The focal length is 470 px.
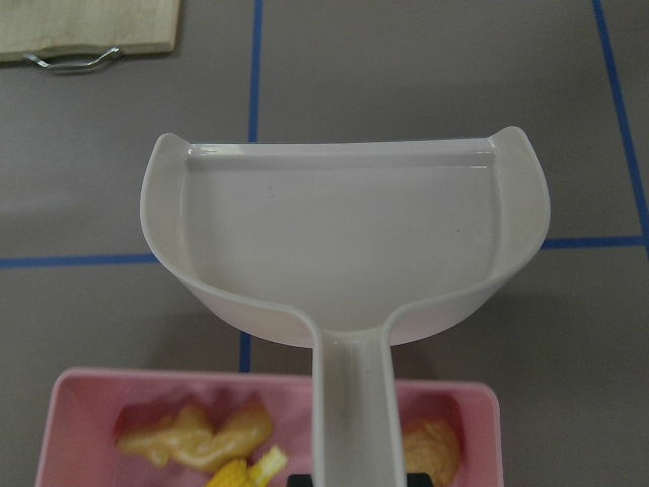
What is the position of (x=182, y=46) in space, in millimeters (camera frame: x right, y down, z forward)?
(-168, -235, 553)

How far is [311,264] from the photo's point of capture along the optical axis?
0.280m

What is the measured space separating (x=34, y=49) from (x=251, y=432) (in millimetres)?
501

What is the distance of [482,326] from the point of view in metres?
0.443

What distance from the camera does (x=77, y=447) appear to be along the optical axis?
0.368m

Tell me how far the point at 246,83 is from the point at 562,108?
13.57 inches

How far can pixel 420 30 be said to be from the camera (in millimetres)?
540

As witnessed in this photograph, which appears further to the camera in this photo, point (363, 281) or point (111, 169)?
point (111, 169)

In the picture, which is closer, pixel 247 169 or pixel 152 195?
pixel 152 195

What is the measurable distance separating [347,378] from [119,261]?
383 millimetres

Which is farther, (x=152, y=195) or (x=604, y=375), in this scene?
(x=604, y=375)

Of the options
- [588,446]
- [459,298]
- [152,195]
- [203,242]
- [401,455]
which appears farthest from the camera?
[588,446]

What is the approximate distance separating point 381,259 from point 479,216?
0.067 meters

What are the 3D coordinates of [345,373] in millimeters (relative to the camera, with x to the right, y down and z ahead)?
(7, 46, 169)

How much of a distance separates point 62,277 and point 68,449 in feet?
0.618

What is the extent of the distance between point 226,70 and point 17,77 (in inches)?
9.86

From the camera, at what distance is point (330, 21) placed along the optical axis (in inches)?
21.70

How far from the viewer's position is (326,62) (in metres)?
0.536

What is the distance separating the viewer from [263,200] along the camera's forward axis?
296 mm

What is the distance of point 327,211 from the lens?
0.293 meters

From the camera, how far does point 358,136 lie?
0.506 metres

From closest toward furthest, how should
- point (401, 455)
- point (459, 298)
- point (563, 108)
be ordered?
point (401, 455)
point (459, 298)
point (563, 108)

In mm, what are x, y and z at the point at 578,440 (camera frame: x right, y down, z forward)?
(222, 170, 411)
